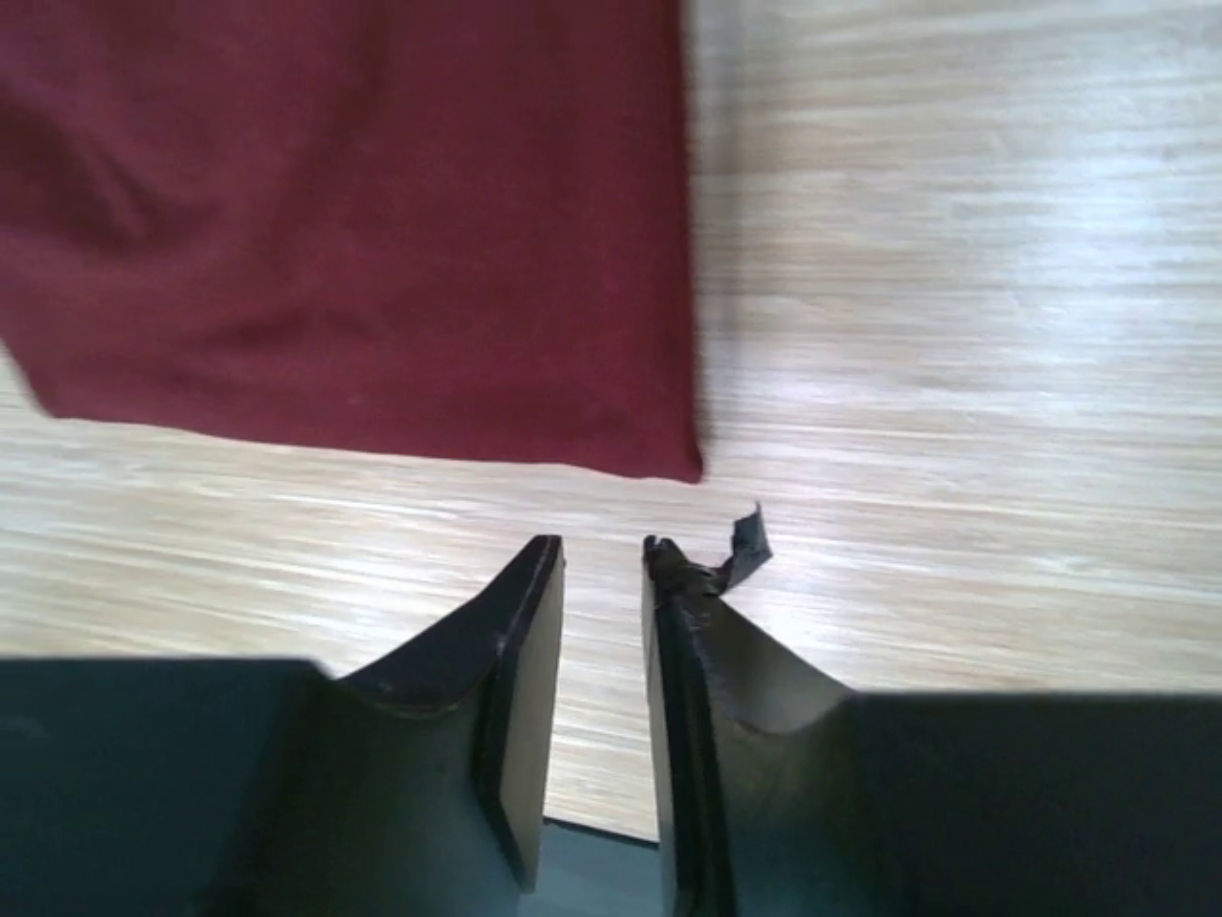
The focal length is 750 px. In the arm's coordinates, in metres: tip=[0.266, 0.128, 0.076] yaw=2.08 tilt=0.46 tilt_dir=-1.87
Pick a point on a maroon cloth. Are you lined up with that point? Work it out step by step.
Maroon cloth: at (350, 224)
Spot straight below the gripper: (671, 422)
Offset right in the image ~ -0.085 m
Offset up in the image ~ 0.044 m
Image right, in the arm's axes = (cos(yaw), sin(yaw)) = (cos(2.08), sin(2.08)) = (-0.487, 0.873)
Image up, in the arm's axes = (-sin(yaw), cos(yaw)) = (-0.873, -0.487)
Move = offset right * image right + offset up * image up = -0.085 * (-0.487, 0.873) + 0.044 * (-0.873, -0.487) = (0.003, -0.096) m
New position = tip + move = (0.266, 0.128) + (0.003, -0.096) = (0.269, 0.032) m
Distance to move = sqrt(0.003**2 + (-0.096)**2) = 0.096 m
Lined up (within 0.02 m)? 0.096 >= 0.02, so no
